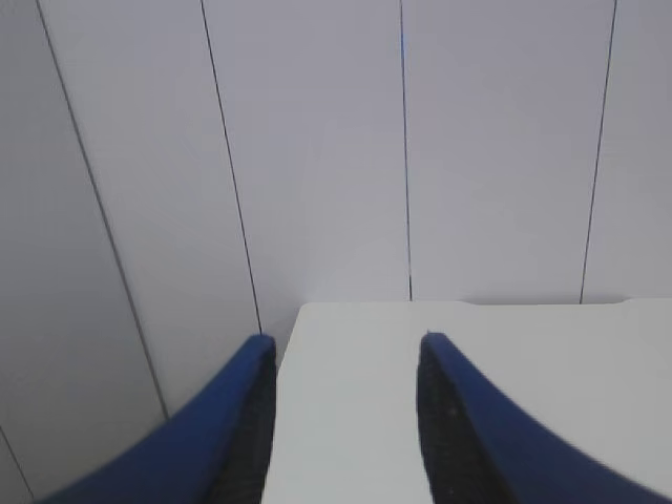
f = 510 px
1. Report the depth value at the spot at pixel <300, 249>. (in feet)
4.2 ft
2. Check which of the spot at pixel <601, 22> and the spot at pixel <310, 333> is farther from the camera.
the spot at pixel <310, 333>
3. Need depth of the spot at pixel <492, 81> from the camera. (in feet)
3.5 ft
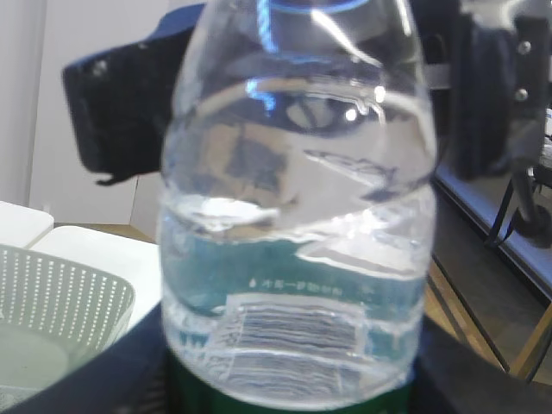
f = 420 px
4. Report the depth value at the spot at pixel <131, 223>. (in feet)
5.9 ft
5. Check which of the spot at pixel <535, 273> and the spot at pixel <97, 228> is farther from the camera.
the spot at pixel <535, 273>
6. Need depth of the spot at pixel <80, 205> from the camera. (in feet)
5.7 ft
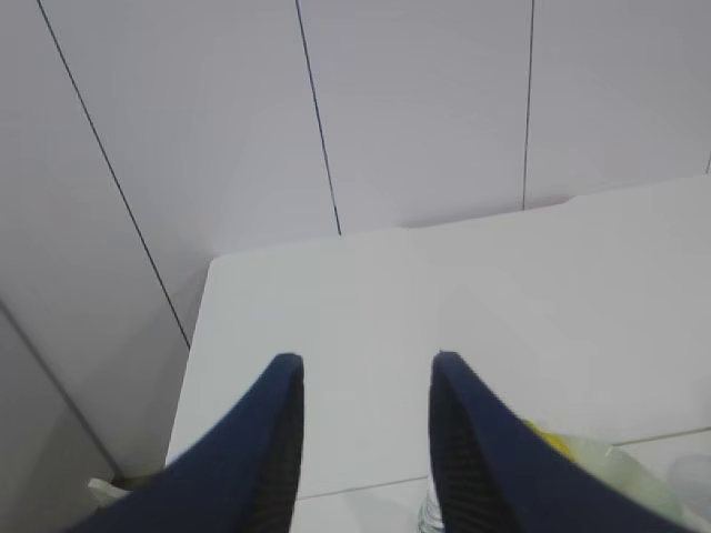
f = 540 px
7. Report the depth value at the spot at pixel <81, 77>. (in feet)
3.1 ft
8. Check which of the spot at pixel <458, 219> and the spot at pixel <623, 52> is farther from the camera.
the spot at pixel <458, 219>
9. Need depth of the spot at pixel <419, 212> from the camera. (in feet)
3.9 ft
